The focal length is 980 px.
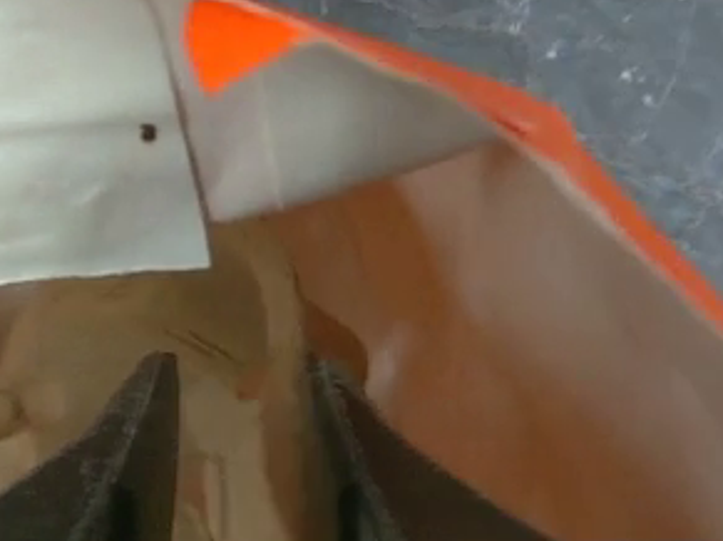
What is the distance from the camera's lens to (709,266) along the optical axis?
1.068ft

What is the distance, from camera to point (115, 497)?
9.4 cm

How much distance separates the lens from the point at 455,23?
31.8cm

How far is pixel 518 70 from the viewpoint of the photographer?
0.320 meters

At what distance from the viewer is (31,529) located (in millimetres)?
82

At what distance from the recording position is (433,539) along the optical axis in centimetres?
8.2
